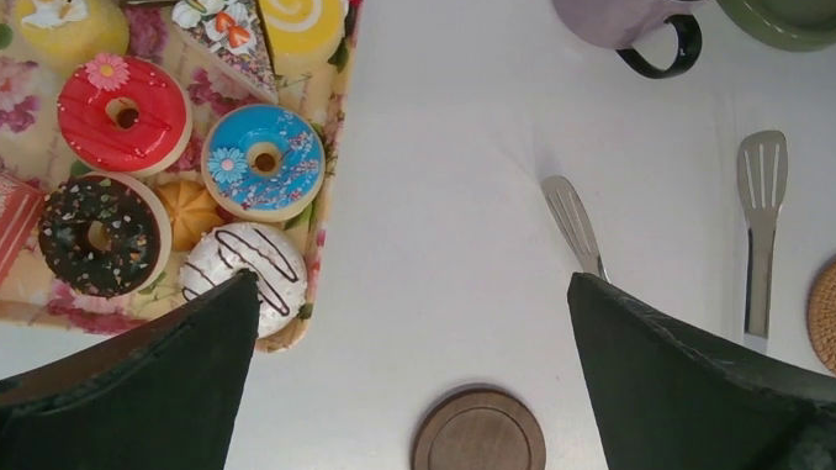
> If the image were flipped top to bottom before planning, on which side, right or left, would the chocolate donut at column 106, row 221 appear?
Left
> To slide the blue donut at column 262, row 153 away from the red donut at column 123, row 115, which way do I push it, left or right, from the camera's view?
Right
> If the blue donut at column 262, row 153 rolls and bumps the chocolate donut at column 106, row 221, does the chocolate donut at column 106, row 221 get pushed right or left as the camera sees it?
Left
